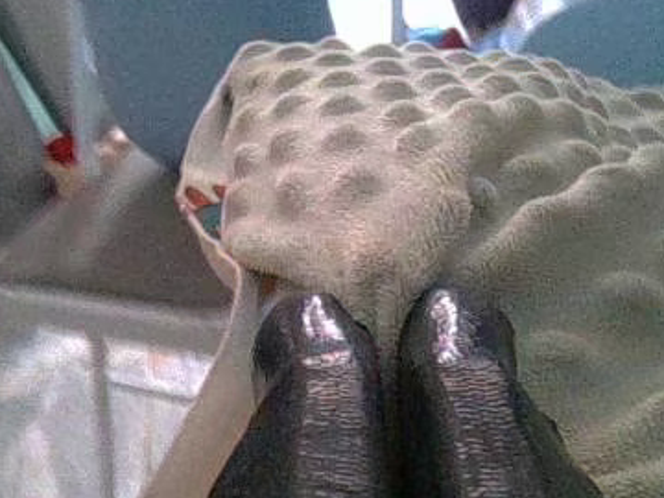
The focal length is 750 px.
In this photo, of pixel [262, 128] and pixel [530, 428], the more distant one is pixel [262, 128].
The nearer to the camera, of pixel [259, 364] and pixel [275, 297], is pixel [259, 364].
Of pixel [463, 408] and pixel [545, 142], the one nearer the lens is pixel [463, 408].
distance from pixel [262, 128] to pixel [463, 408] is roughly 110 mm
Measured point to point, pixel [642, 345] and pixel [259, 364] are 61 mm apart.
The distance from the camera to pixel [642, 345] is 111 mm.
